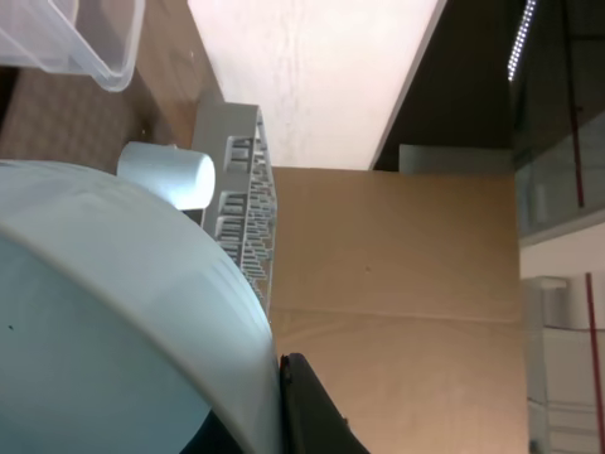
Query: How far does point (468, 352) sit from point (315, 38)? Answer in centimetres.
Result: Straight line: 87.9 centimetres.
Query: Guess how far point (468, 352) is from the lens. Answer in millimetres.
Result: 1105 millimetres, roughly.
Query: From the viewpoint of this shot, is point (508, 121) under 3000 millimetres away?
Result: Yes
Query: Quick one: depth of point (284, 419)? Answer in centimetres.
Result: 7.6 centimetres, roughly.
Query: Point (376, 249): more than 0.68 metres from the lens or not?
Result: Yes
